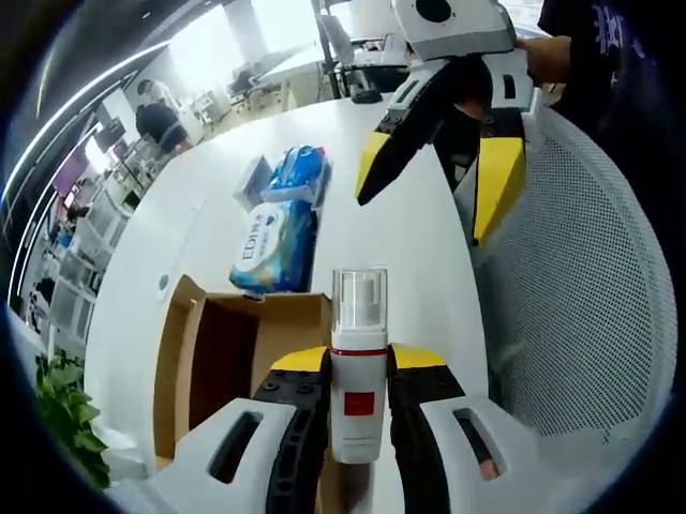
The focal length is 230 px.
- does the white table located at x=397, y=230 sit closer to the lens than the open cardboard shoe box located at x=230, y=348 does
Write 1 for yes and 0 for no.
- 0
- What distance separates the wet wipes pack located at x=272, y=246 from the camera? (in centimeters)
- 27.6 centimeters
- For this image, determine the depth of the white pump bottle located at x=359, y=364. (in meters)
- 0.099 meters
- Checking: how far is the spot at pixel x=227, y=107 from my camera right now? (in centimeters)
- 354.2 centimeters
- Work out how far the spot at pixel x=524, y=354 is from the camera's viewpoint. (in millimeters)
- 172 millimeters
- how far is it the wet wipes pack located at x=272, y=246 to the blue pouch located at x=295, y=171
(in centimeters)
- 16.2 centimeters
